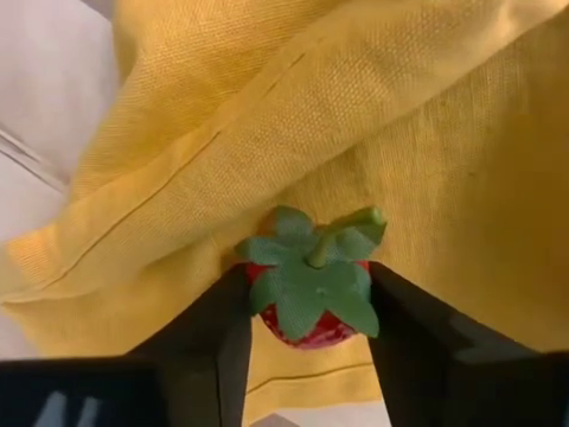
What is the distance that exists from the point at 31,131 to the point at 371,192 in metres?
0.097

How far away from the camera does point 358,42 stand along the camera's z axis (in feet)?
0.215

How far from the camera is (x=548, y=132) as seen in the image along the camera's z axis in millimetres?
89

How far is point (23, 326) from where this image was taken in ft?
0.407

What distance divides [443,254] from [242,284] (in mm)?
58

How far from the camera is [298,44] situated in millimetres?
75

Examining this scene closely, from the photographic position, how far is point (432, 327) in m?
0.068

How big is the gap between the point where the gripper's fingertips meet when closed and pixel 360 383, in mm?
54

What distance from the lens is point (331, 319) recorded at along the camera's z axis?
0.093 metres

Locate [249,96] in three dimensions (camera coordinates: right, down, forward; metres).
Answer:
(-0.007, -0.024, 0.080)

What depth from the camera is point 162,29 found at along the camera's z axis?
7.7cm

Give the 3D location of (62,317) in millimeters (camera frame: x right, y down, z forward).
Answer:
(-74, 34, 124)

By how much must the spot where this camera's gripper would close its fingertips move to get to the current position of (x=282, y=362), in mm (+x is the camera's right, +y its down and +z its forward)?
(-8, 34, 26)

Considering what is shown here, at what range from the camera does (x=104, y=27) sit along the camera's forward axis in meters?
0.094

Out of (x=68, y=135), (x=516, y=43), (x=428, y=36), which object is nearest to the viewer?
(x=428, y=36)

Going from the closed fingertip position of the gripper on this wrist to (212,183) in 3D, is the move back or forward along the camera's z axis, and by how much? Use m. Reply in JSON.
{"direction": "back", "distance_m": 0.026}

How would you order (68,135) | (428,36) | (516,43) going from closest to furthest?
(428,36) → (516,43) → (68,135)

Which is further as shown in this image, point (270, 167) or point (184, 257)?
point (184, 257)

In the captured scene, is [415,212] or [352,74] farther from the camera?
[415,212]

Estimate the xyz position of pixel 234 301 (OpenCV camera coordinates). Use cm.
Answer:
(-1.1, 1.9, 8.0)

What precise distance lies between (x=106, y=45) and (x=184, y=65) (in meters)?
0.031

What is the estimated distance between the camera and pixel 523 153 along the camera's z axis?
93 millimetres

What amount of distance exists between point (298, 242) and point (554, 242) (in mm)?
62

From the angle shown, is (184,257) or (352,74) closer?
(352,74)

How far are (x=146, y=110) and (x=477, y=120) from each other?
0.254 feet

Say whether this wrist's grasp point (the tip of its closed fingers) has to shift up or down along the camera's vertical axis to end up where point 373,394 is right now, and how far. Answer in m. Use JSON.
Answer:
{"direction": "down", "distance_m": 0.046}
